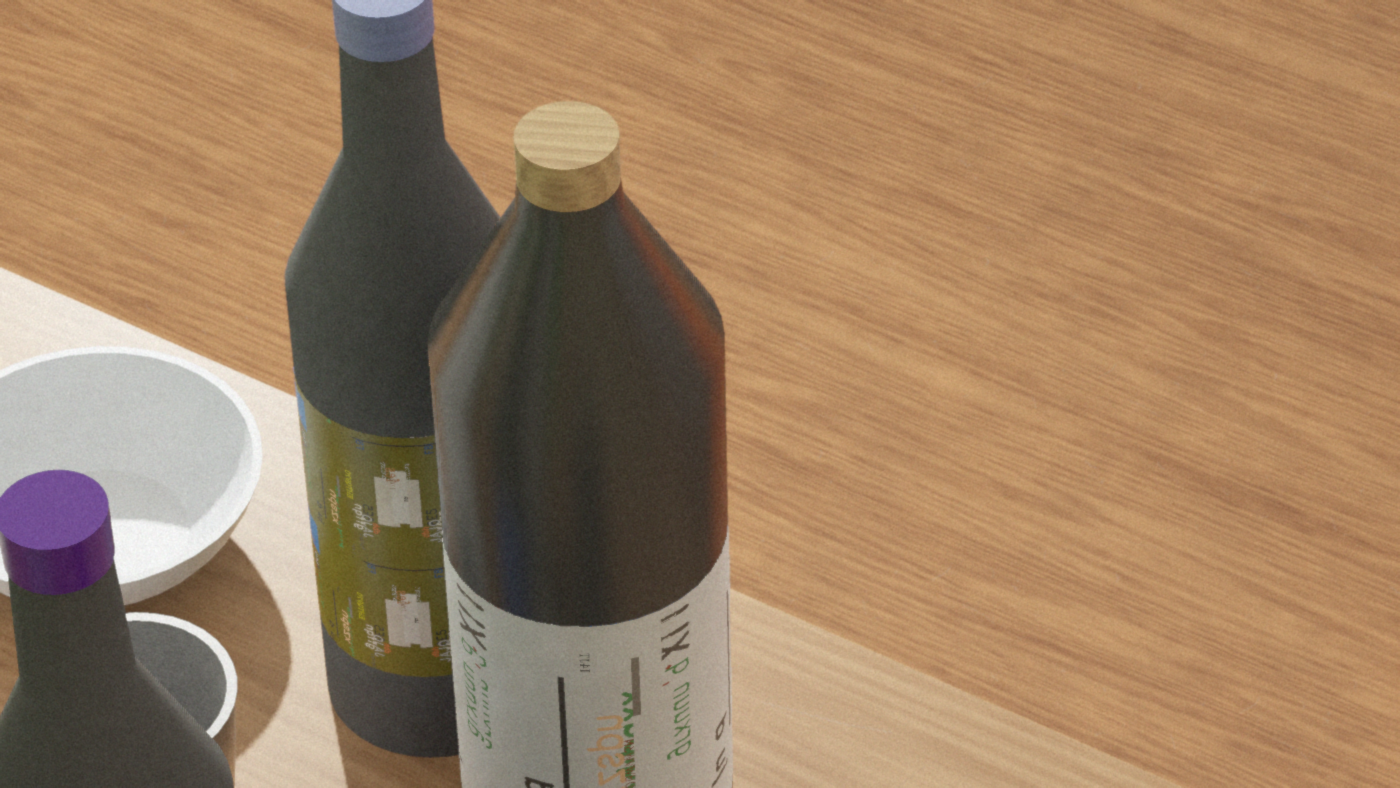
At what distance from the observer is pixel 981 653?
2.719 m

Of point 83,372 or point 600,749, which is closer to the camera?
point 600,749

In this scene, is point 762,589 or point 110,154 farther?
point 110,154

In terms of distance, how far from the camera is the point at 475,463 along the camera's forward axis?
1348 mm

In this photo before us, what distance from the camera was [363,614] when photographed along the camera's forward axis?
4.951 ft

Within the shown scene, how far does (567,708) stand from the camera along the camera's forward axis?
1404 mm

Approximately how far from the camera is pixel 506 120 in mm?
3083

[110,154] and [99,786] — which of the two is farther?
[110,154]

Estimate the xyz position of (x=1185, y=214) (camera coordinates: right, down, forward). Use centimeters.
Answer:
(31.8, -11.7, 300.2)

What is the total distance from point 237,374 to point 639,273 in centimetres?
39.9

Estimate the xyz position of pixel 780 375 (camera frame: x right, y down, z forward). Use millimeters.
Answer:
(51, -12, 2897)

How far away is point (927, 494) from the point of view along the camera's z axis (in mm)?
2817

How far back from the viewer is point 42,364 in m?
1.640

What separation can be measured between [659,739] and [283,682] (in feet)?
0.664

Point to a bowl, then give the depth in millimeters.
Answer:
(139, 450), 1647 millimeters

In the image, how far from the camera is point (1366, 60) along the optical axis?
3114mm

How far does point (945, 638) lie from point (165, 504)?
1150 mm

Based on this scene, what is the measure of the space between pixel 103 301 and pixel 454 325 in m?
1.648
